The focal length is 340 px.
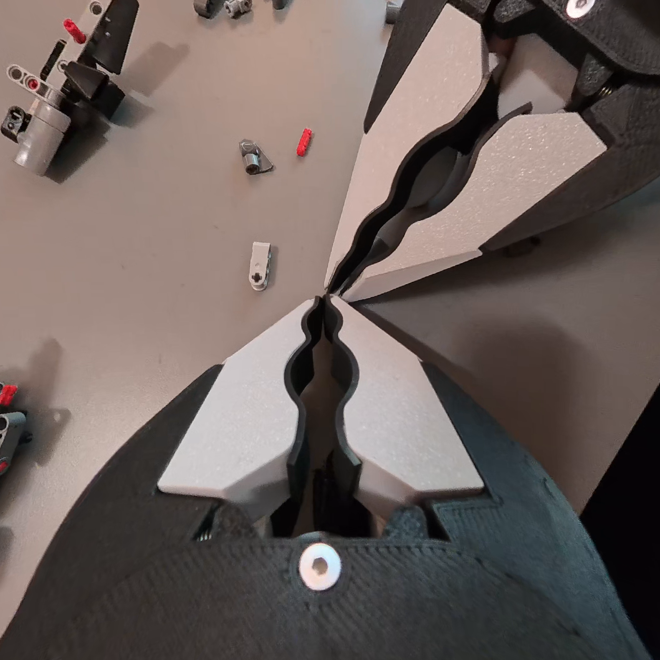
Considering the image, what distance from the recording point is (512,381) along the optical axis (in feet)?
0.516

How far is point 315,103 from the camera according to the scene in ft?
0.628

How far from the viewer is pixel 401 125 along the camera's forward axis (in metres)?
0.116

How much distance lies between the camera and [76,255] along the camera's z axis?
16.2 centimetres

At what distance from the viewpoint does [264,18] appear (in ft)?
0.672

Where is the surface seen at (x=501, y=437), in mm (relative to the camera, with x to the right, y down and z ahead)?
(37, 23, 74)

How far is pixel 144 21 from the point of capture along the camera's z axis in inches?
7.86

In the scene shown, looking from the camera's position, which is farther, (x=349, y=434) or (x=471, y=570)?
(x=349, y=434)

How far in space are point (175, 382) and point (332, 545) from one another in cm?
12.1

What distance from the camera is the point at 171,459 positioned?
0.068 m

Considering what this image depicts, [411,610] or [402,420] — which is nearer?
[411,610]

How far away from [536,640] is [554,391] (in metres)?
0.139

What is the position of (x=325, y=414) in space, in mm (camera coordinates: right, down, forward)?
(-2, 38, 149)

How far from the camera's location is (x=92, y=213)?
167mm

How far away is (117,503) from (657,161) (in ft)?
0.488

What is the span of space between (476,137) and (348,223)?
0.180 feet

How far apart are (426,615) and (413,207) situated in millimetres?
169

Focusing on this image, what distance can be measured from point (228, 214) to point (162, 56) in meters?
0.111

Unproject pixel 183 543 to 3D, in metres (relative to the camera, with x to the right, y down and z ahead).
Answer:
(-0.024, 0.035, 0.055)

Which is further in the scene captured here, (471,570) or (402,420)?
(402,420)

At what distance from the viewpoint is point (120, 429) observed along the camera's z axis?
143 millimetres
